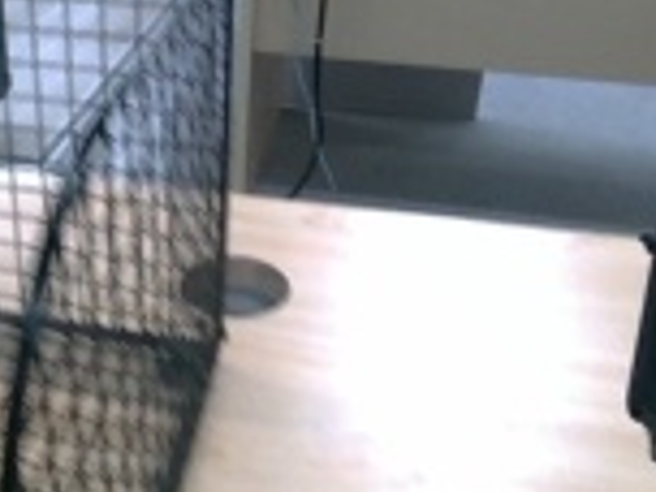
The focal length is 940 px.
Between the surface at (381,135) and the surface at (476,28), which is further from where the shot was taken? the surface at (381,135)
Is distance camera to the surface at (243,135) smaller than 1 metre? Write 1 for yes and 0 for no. 0
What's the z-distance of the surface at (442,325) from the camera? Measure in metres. 0.41 metres
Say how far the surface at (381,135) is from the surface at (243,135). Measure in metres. 0.52 metres
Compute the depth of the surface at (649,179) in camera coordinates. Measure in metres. 2.05 metres
